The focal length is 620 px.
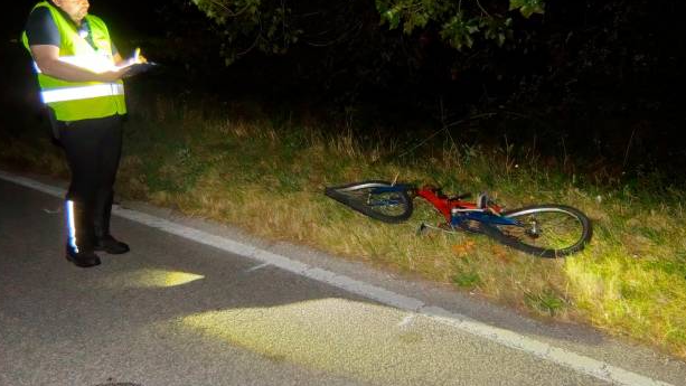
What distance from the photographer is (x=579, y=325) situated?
3.52m

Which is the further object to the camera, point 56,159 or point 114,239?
point 56,159

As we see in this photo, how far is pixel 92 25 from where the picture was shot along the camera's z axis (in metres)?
4.19

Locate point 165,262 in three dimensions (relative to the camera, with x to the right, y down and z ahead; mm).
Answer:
(-1308, 510, 4500)

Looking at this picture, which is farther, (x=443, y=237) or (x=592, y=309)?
(x=443, y=237)

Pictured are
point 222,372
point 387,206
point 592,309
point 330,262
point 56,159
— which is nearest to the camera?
point 222,372

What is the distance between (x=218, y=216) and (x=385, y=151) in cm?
277

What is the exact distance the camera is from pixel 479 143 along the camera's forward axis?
7.88 meters

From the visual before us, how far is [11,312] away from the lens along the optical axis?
3647 millimetres

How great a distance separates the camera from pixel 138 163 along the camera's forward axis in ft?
23.9

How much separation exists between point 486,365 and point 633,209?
273cm

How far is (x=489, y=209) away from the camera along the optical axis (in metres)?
4.67

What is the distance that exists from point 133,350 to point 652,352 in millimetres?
2688

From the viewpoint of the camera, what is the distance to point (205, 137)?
8.42 metres

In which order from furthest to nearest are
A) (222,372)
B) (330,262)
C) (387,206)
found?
(387,206), (330,262), (222,372)

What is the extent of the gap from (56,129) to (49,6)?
0.83 meters

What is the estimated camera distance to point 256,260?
14.8 feet

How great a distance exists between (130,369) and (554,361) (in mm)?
2118

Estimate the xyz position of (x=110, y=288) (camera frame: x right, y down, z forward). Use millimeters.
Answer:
(-1528, 624, 4011)

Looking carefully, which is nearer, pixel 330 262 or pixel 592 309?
pixel 592 309

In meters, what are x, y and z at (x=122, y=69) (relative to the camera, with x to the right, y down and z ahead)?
(-1.48, -0.82, 4.07)

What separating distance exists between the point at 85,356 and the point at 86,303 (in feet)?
2.21

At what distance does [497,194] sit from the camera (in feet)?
18.8
